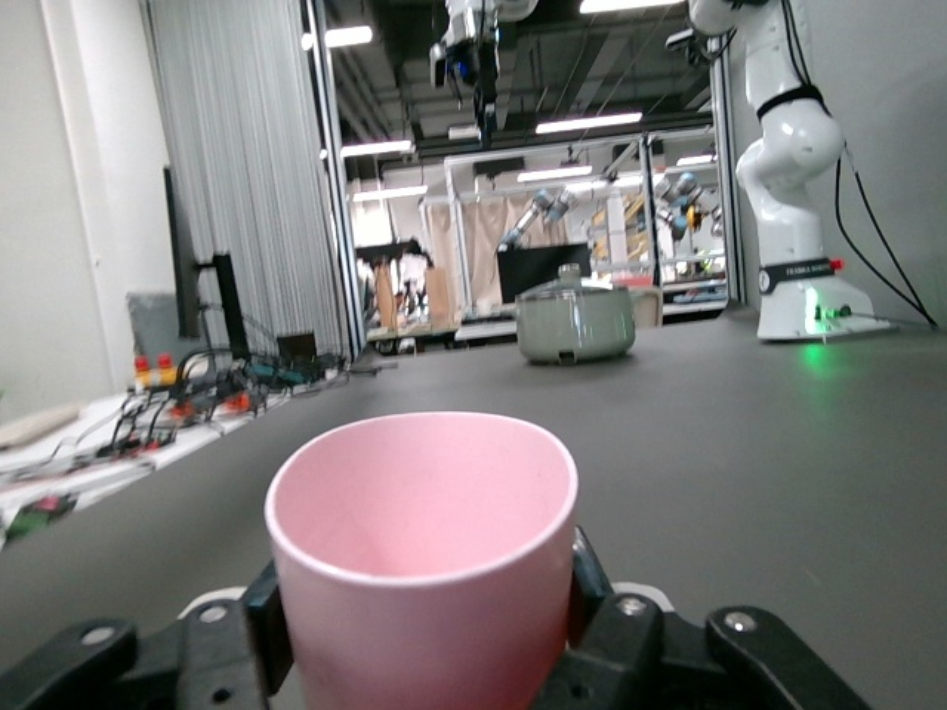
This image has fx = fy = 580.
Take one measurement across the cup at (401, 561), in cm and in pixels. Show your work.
True size ≈ 5.7 cm
Edge pixels: (275, 561), (570, 561)
Size in the image = 570 − 275 = 295 px
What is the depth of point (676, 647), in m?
0.108
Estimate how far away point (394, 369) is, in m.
1.443
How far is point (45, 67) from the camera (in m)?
2.294
